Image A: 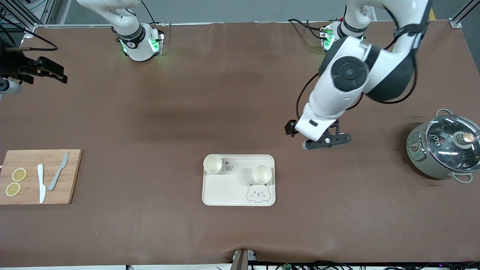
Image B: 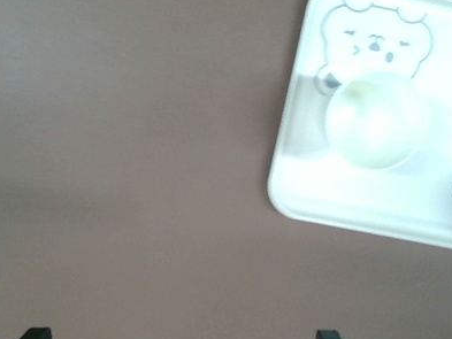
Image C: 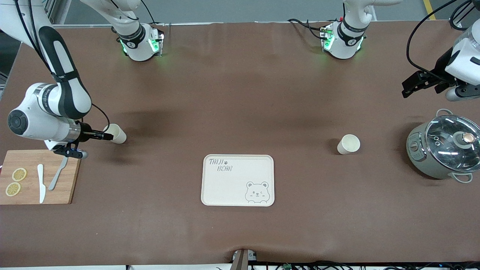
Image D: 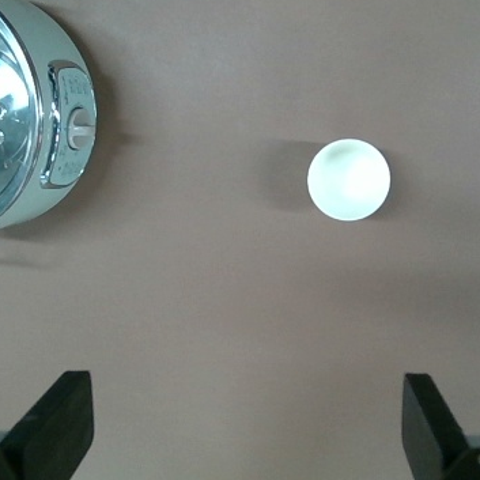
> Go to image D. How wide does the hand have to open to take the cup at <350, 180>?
0.079 m
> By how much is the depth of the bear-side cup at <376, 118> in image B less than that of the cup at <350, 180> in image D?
0.092 m
